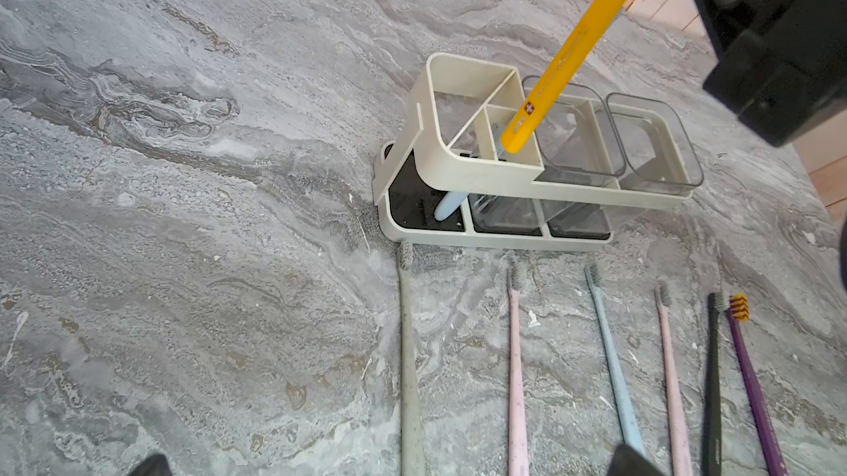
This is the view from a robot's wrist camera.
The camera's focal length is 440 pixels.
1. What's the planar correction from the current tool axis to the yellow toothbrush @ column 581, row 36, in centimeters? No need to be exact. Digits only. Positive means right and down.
9, -7
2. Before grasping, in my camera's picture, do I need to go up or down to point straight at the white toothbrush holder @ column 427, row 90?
up
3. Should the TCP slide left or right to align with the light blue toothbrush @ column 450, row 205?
right
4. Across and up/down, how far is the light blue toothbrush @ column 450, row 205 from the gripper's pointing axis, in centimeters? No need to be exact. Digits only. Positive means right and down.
5, 6
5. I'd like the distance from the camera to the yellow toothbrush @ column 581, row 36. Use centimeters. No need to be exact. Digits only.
20
